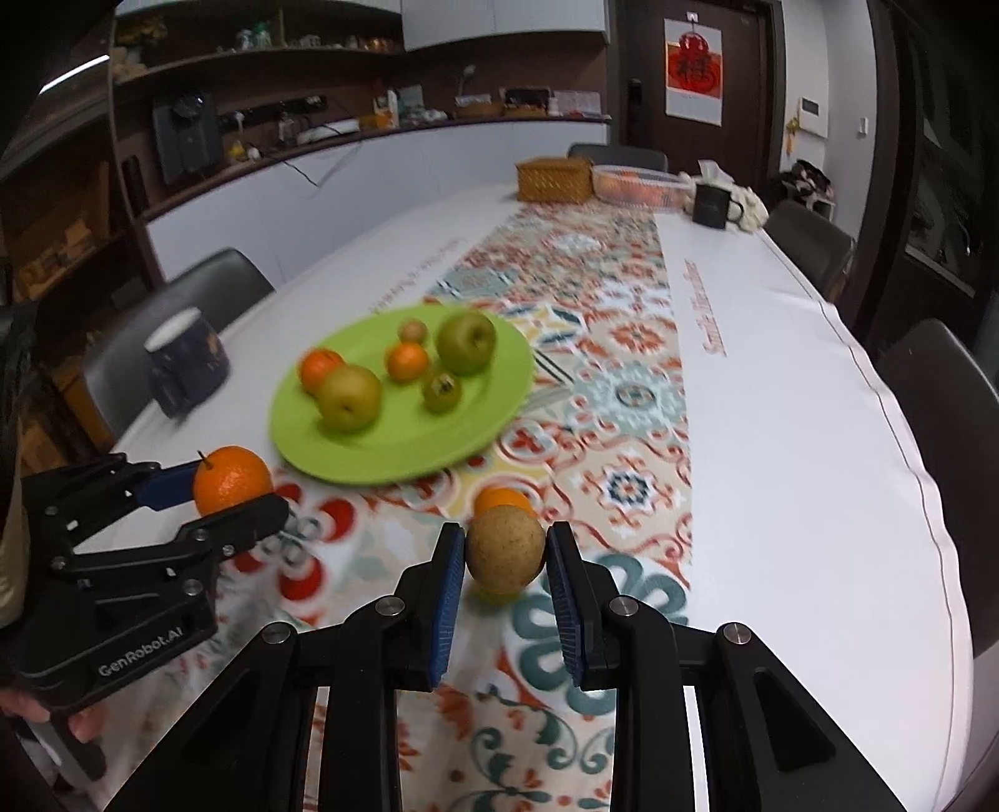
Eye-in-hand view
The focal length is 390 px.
Where would the green apple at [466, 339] be in the camera's coordinate system (x right, y down, z forward)? Give x, y, z in cm. [-3.0, -6.9, 28.9]
